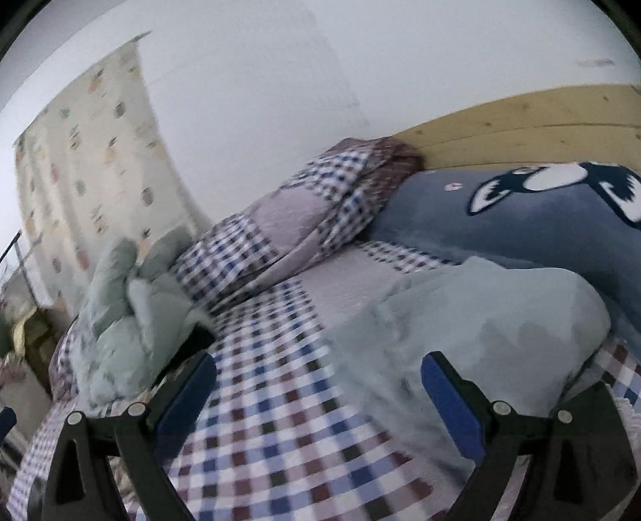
From the camera's point of view, is the surface at 404,258 more than 60 inches away?
no

How much distance separates the camera from the surface at 119,316? Tell me briefly.
20.2 inches from the camera.

Depth of the surface at 205,135 from the viewer? Answer in a sentence.
The camera is 44.1 inches from the surface at 205,135.

the depth at the surface at 151,368? Tell me briefly.
Roughly 18.2 inches.

The surface at 188,244 is it farther from camera than the surface at 261,85?
no

The surface at 151,368 and the surface at 261,85: distance? Answer in a sentence.
The distance is about 53.5 inches.

Along the viewing direction, how far away is the surface at 282,69? Tell me briefly.
Maybe 44.6 inches.

Based on this photo, what's the distance between the surface at 282,69 and the surface at 119,316? Answer in a sentence.
I get 54.4 inches.

